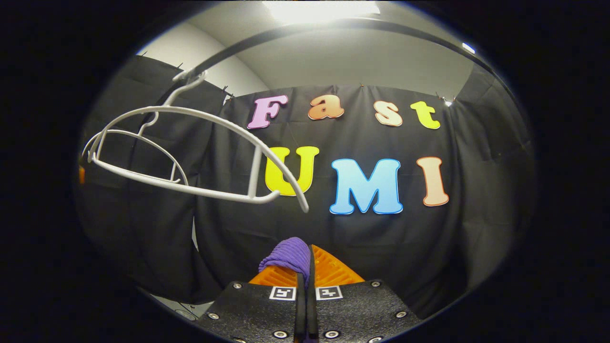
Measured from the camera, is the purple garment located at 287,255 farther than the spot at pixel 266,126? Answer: no
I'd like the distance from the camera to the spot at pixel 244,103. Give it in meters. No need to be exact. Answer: roughly 1.01 m
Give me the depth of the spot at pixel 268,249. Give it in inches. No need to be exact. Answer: roughly 27 in
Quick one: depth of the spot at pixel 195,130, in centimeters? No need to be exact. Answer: roughly 82 cm
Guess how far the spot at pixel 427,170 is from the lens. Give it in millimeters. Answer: roughly 583 mm
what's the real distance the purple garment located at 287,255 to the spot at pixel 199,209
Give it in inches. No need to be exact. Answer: roughly 40 in
